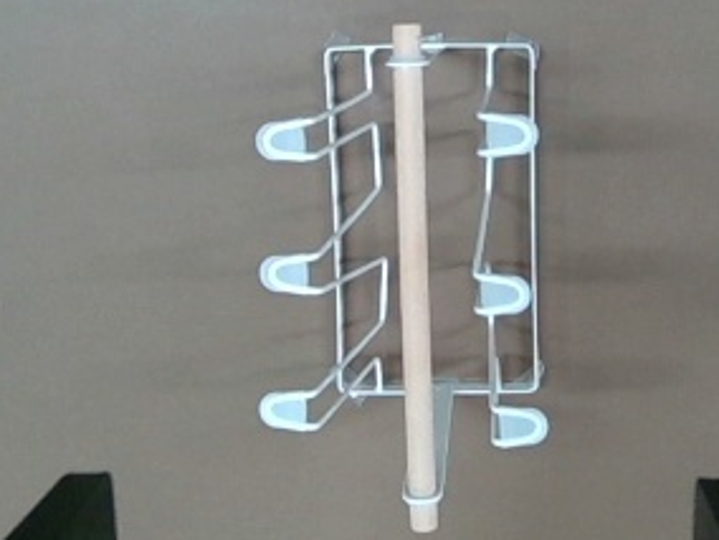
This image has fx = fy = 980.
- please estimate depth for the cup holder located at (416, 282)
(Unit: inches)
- 18.5 inches.
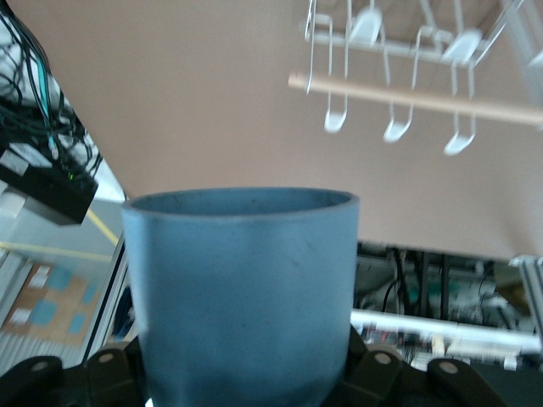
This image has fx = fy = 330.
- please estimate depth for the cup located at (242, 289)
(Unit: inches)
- 3.1 inches.
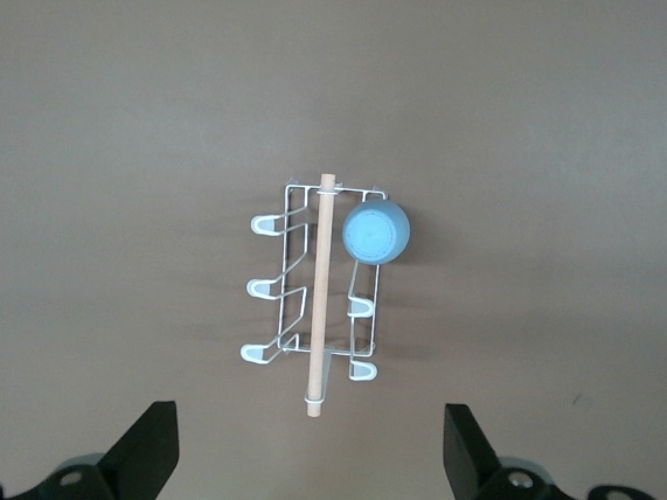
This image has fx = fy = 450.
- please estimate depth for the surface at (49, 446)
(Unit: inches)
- 27.3 inches.
